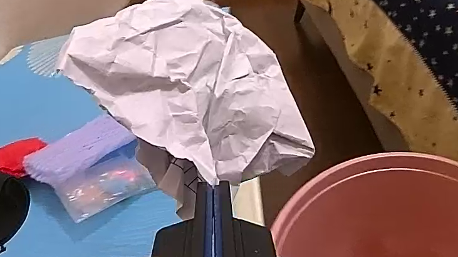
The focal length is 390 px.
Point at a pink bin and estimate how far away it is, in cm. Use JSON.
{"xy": [422, 226], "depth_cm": 34.4}
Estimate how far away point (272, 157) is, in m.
0.139
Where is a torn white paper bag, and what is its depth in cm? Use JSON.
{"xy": [171, 65], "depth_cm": 13.4}
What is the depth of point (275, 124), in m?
0.137
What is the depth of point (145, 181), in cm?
34.8
